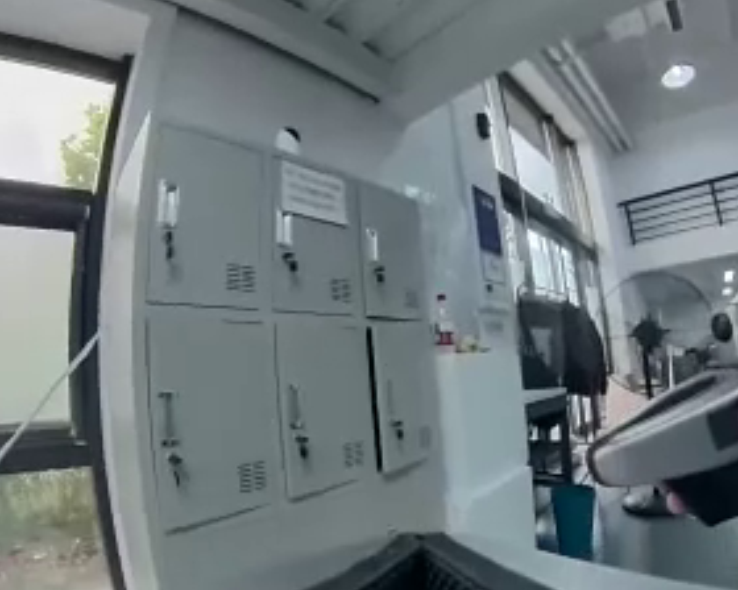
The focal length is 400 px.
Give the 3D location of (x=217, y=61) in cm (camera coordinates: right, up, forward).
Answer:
(-63.5, 97.1, 152.6)

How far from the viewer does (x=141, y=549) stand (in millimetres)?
728

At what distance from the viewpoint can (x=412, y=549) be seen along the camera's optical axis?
9.4 centimetres

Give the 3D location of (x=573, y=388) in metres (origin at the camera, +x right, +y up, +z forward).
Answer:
(1.448, -0.649, 2.544)

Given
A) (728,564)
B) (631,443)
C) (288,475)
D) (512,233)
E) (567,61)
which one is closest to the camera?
(631,443)

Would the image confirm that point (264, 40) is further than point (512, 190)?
No

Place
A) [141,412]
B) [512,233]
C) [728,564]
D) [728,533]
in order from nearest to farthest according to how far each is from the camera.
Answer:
[141,412], [728,564], [728,533], [512,233]

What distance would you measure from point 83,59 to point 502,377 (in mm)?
2211

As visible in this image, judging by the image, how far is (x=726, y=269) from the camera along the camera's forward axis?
4715mm

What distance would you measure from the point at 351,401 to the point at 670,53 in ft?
22.176

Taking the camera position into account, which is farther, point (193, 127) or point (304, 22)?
point (304, 22)

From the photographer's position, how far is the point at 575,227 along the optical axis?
16.056 ft

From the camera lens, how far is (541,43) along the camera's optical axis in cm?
160.7

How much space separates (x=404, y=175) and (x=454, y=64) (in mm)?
633

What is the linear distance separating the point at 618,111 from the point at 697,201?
1.987 m

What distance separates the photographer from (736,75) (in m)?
4.424

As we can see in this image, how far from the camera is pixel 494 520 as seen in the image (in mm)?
1261

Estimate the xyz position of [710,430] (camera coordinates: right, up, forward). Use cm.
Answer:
(16.2, -6.2, 14.3)

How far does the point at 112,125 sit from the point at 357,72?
115.6 centimetres

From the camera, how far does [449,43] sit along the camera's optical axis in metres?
1.854

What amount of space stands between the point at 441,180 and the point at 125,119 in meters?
1.728

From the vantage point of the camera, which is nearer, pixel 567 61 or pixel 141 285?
pixel 141 285

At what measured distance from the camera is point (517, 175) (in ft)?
12.736
